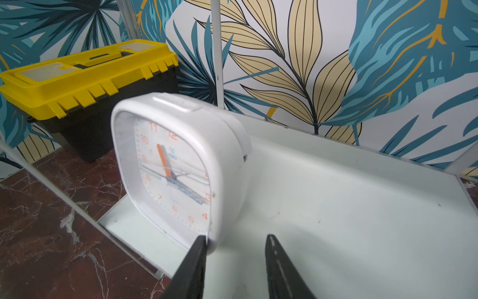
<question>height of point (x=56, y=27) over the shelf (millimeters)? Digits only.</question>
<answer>44</answer>
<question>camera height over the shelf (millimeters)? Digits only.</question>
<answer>139</answer>
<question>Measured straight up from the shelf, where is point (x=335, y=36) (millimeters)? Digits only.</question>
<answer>28</answer>
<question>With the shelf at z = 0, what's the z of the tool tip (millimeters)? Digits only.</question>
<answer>36</answer>
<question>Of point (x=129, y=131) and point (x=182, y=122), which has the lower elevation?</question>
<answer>point (x=129, y=131)</answer>
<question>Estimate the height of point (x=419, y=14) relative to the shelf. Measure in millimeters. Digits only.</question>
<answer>72</answer>
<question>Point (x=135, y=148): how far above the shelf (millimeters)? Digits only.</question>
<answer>53</answer>
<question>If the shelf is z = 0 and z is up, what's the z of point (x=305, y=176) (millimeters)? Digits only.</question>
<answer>0</answer>
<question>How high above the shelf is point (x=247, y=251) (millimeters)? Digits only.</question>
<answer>0</answer>
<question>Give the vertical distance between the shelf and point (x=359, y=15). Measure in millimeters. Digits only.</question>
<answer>65</answer>
